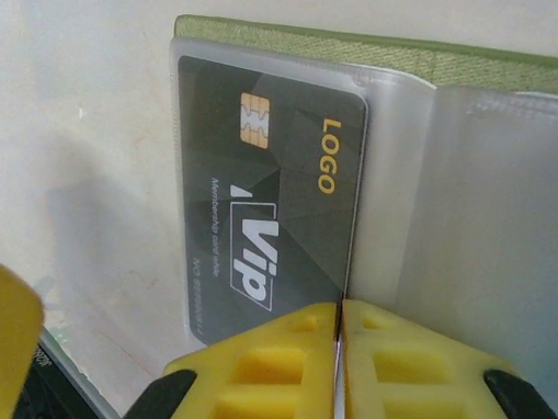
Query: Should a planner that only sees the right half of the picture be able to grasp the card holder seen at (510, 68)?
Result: yes
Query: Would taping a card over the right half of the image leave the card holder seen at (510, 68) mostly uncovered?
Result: no
